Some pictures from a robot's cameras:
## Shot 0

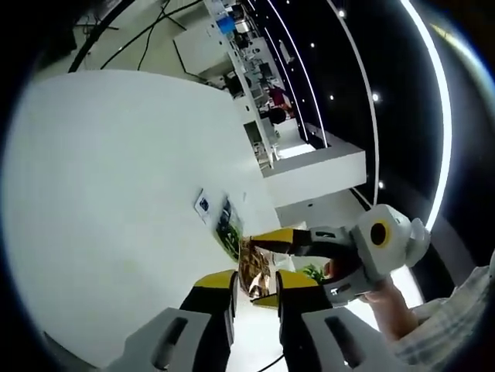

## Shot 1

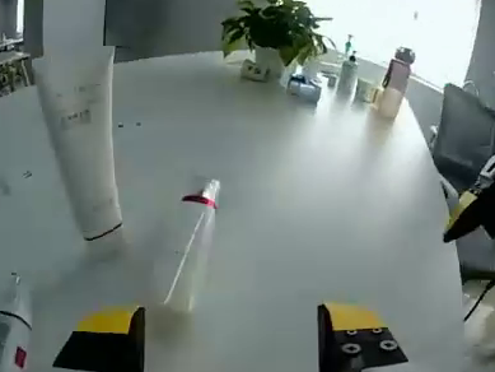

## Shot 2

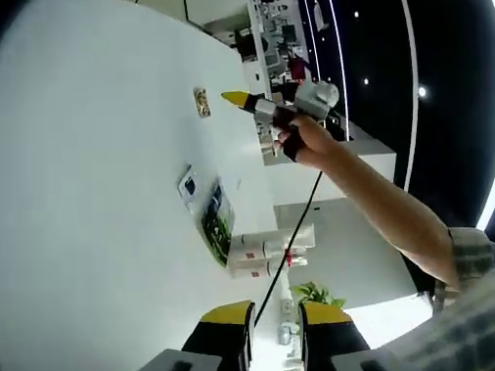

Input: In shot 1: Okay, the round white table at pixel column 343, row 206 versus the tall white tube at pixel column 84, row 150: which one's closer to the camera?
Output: The tall white tube
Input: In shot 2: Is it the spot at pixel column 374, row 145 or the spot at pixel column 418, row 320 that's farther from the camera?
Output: The spot at pixel column 374, row 145
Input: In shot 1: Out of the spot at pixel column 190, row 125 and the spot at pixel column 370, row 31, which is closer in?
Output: The spot at pixel column 190, row 125
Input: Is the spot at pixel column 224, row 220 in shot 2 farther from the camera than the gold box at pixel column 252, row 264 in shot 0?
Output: Yes
